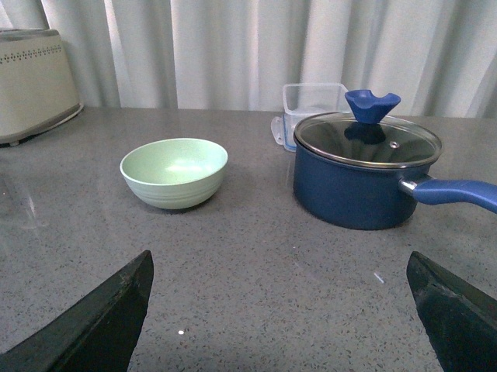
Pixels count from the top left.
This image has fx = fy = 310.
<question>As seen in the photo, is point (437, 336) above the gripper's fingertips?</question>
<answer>No.</answer>
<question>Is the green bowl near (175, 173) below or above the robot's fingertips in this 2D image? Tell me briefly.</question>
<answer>The green bowl near (175, 173) appears above the robot's fingertips in the 2D image.</answer>
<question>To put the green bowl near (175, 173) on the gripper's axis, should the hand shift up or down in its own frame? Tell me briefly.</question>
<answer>You'd move down.</answer>
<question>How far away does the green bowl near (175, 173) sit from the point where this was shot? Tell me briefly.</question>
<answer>It's roughly 17.8 in from the lens.</answer>
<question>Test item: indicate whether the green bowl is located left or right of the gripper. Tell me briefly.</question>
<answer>Left, I think.</answer>
